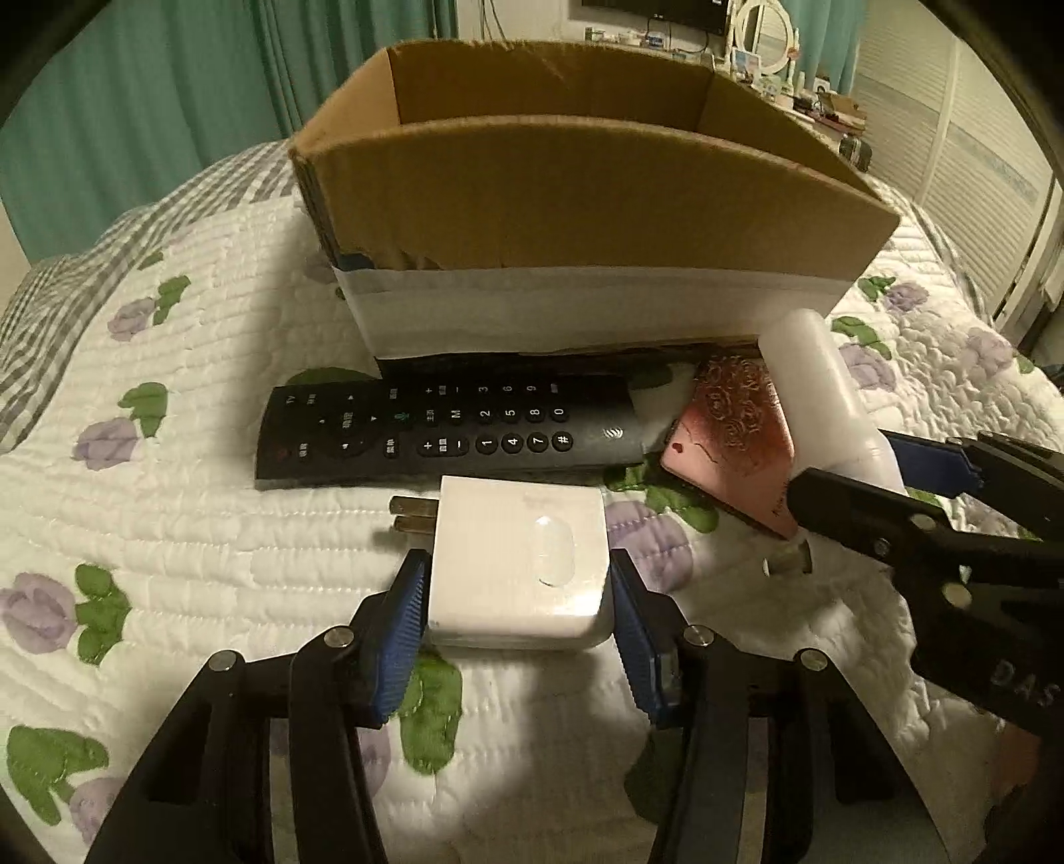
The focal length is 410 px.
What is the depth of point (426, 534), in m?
0.137
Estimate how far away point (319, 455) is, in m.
0.138
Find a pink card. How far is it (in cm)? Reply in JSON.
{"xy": [729, 445], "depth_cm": 14.8}
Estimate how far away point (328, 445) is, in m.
0.140
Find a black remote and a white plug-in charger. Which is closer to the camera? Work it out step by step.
Black remote: at (341, 433), depth ≈ 14.2 cm
White plug-in charger: at (519, 553), depth ≈ 11.2 cm
Compare the depths: 11.2 < 14.2
Answer: white plug-in charger
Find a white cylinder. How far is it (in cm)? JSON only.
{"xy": [836, 436], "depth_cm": 10.2}
